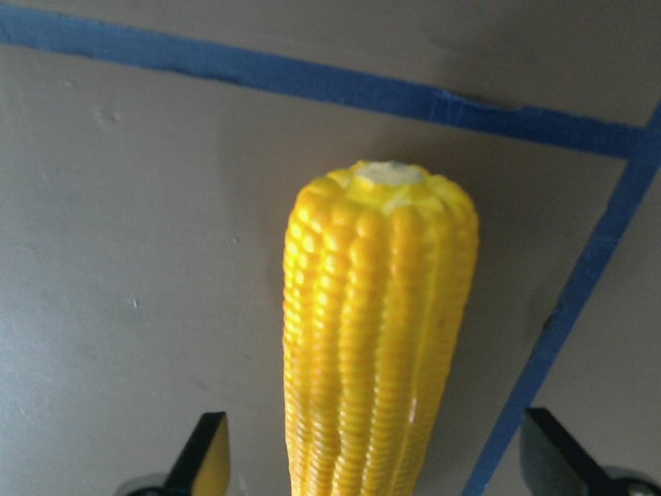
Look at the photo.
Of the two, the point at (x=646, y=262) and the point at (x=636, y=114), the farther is the point at (x=646, y=262).
